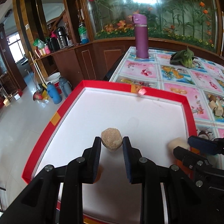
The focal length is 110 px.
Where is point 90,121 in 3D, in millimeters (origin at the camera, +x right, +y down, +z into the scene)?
(-41, 19, 203)

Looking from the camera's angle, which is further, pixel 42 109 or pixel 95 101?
pixel 42 109

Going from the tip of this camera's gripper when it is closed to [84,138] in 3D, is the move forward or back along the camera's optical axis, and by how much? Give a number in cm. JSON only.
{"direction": "forward", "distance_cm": 4.8}

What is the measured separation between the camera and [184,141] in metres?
0.157

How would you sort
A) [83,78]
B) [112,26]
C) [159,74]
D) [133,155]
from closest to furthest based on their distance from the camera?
[133,155] → [159,74] → [112,26] → [83,78]

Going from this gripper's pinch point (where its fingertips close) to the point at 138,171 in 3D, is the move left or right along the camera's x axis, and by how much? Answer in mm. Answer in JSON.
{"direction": "right", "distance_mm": 22}

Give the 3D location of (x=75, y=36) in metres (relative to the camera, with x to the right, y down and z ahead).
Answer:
(-0.489, -1.022, 1.096)

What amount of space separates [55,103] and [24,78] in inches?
118.18

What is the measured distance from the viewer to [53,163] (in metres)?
0.147

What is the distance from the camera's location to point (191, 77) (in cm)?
30.2

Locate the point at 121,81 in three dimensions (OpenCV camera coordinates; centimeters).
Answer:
(2.8, -8.9, 29.9)

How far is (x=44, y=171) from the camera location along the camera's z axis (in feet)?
0.189

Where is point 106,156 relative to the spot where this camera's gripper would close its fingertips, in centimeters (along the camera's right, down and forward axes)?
(-0.7, 3.2, 2.3)

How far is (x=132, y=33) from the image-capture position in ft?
3.314

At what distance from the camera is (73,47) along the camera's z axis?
43.13 inches

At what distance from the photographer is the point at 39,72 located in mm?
1477

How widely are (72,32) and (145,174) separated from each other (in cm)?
157.9

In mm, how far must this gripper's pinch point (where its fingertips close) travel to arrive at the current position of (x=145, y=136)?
73

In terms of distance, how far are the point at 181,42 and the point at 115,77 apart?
125.0cm

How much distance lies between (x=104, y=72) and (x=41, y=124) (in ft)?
3.913

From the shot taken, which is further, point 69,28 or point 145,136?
point 69,28

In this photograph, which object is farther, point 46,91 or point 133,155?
point 46,91

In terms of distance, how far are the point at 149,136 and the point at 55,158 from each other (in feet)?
0.560

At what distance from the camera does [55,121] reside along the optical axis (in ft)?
0.613

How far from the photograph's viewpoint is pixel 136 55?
0.465m

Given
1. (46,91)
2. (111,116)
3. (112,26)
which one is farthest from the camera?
(46,91)

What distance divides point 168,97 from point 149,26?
1269 millimetres
